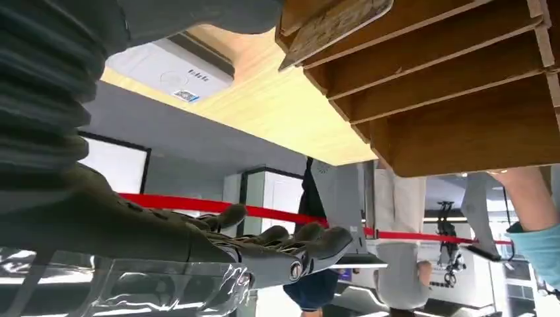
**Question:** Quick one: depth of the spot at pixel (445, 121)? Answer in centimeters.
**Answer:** Somewhere near 20.3cm.

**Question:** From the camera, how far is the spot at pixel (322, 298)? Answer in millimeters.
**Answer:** It's about 2179mm away.

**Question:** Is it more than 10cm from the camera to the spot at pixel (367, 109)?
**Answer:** yes

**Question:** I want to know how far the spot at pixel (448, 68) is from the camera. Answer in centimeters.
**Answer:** 16.0cm or so.

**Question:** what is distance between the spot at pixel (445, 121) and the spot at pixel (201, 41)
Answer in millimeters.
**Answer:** 238mm or so.

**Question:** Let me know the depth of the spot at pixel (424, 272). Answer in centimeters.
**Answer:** Somewhere near 220.5cm.

